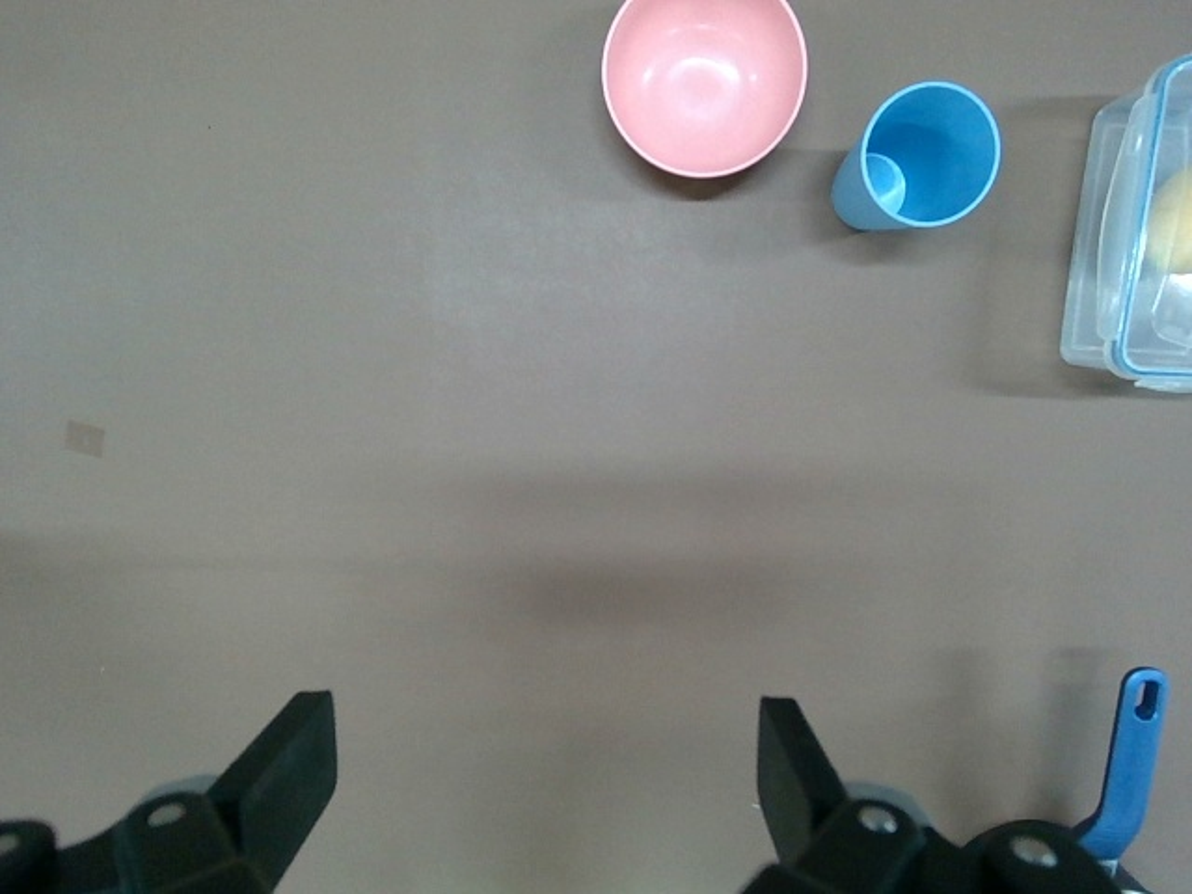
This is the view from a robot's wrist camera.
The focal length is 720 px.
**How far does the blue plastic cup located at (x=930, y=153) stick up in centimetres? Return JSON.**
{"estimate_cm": 10.2}

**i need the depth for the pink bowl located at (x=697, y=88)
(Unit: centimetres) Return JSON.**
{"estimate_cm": 50.9}

